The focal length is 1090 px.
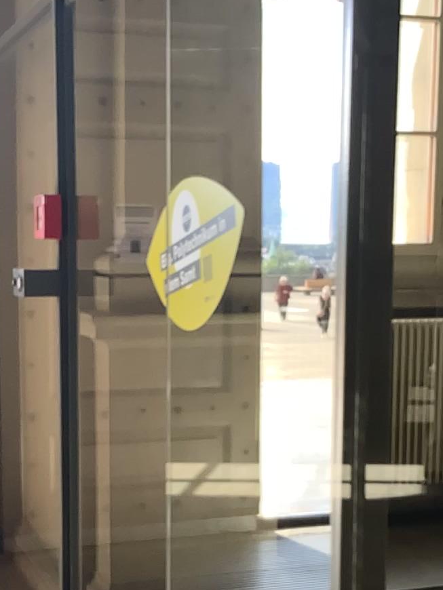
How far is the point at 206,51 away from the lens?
4.31m

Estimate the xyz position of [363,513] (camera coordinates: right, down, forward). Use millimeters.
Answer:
(208, 320, 1582)

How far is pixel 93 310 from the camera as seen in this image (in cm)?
420

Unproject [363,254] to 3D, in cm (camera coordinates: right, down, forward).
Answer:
(21, -6, 160)

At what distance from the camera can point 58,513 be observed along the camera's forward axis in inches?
134

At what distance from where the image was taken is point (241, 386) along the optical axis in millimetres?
4320

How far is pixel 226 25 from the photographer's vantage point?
431 cm

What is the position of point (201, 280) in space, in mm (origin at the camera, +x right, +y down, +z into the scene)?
(-42, -30, 2223)

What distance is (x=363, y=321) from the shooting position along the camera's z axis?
160 centimetres

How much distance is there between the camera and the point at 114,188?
14.0 ft

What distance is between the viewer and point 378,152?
62.8 inches

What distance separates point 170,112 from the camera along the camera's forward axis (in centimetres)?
428
